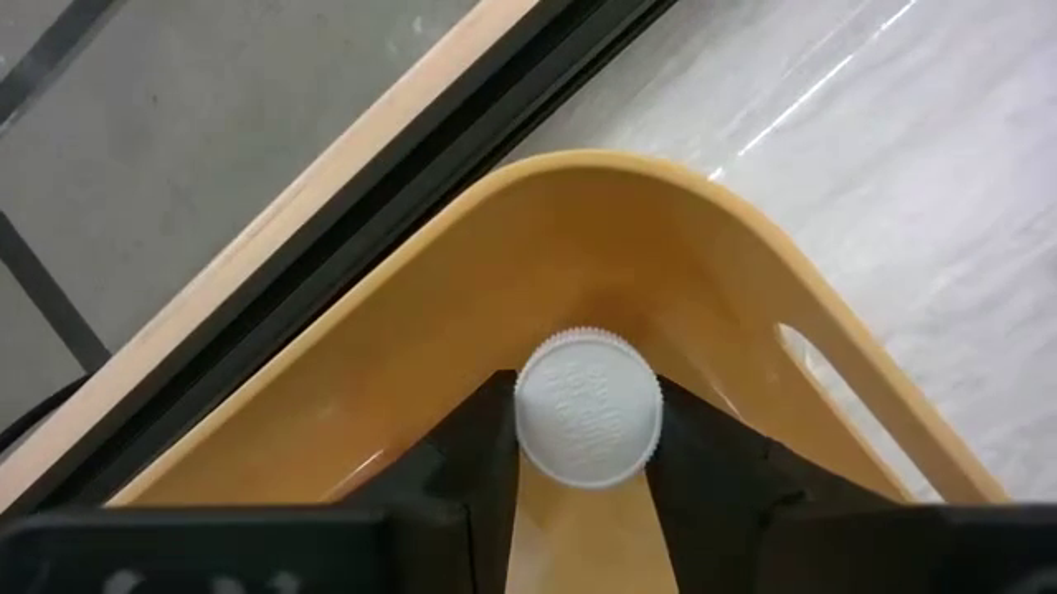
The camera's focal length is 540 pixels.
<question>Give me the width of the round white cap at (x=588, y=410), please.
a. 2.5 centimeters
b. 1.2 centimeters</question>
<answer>a</answer>
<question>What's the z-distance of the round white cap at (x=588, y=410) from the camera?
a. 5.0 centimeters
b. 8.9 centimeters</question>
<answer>b</answer>
